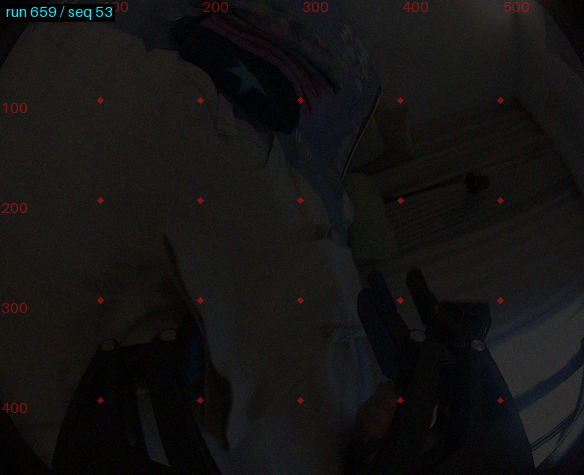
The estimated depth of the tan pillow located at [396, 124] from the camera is one thousand one hundred eighty millimetres.
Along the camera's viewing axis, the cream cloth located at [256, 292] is one hundred fifty millimetres out.
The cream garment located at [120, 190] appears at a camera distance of eighty-three millimetres.
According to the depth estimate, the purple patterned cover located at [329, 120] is eight hundred sixty-five millimetres from the camera.
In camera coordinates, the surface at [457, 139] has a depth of one thousand two hundred eleven millimetres.
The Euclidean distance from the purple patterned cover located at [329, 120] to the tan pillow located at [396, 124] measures six hundred nineteen millimetres.
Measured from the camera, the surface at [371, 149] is one thousand two hundred ninety-seven millimetres away.
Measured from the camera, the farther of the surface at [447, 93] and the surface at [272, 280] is the surface at [447, 93].
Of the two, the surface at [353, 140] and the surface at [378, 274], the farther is the surface at [353, 140].
